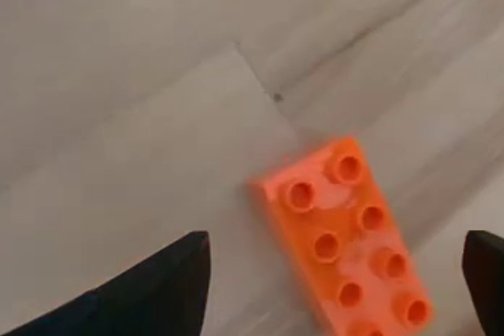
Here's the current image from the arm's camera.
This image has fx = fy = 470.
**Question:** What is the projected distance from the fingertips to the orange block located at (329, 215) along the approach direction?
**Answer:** ~27 mm

